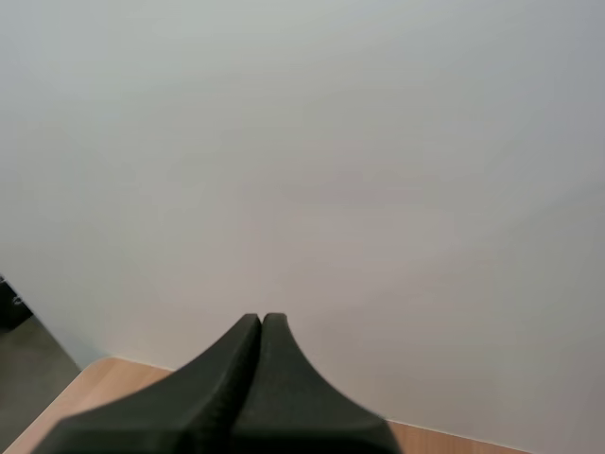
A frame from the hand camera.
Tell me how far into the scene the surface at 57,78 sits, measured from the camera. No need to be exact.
38 centimeters
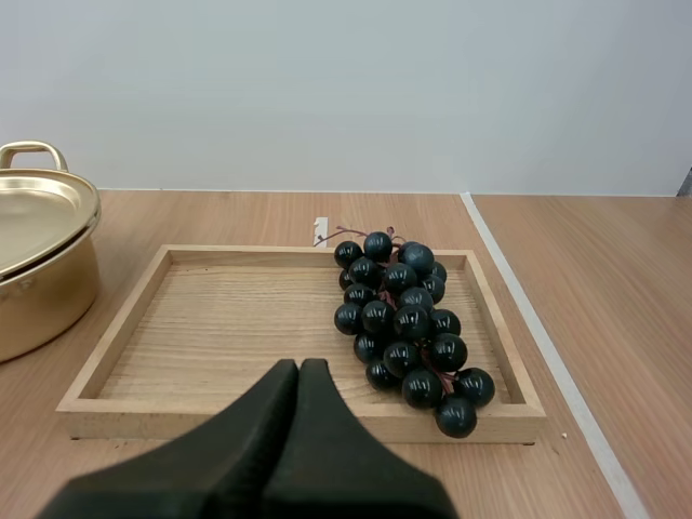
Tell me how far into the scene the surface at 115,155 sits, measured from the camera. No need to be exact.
46 centimeters
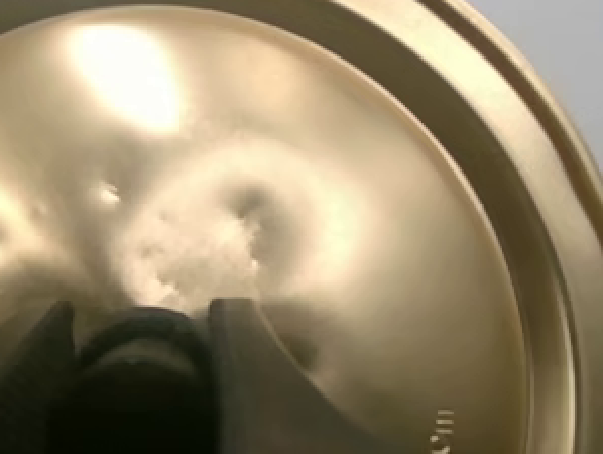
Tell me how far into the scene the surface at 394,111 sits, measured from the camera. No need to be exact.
16 centimeters
